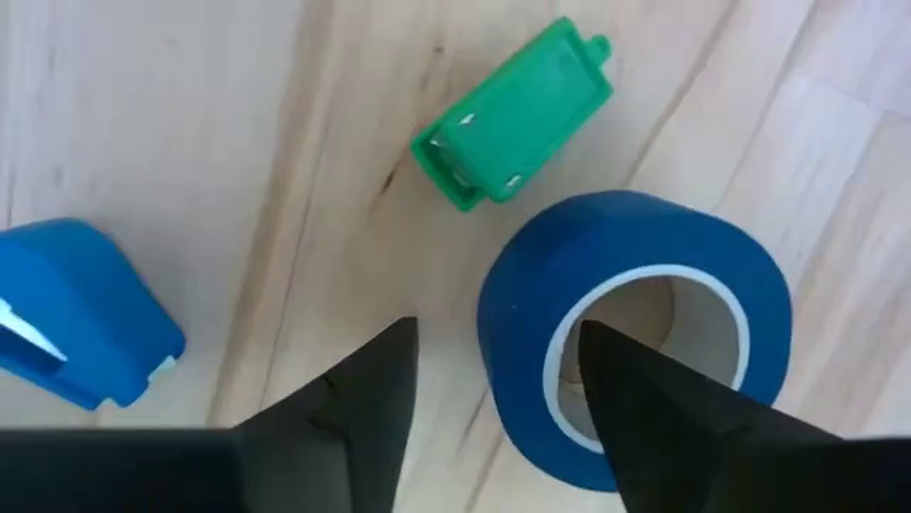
fingertips to the blue stapler under 200 mm? Yes or no?
yes
fingertips to the tape roll under 80 mm? Yes or no?
yes
